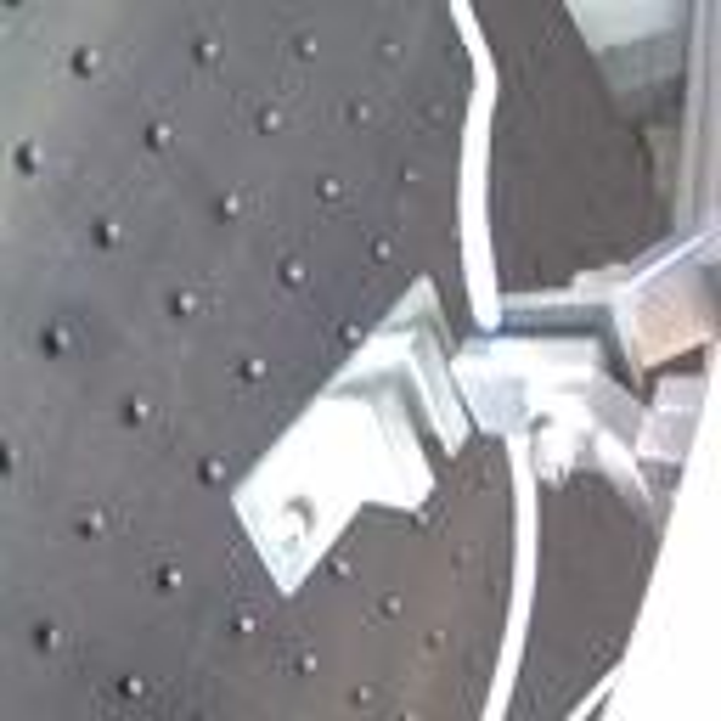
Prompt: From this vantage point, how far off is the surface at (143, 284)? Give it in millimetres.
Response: roughly 149 millimetres

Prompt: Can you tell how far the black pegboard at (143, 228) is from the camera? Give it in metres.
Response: roughly 0.149 metres

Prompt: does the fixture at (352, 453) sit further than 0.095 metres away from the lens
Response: yep

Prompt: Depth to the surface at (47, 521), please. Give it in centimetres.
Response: roughly 13.3 centimetres

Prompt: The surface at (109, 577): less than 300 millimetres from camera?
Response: yep

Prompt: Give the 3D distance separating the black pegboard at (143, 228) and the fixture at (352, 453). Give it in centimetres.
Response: roughly 7.7 centimetres

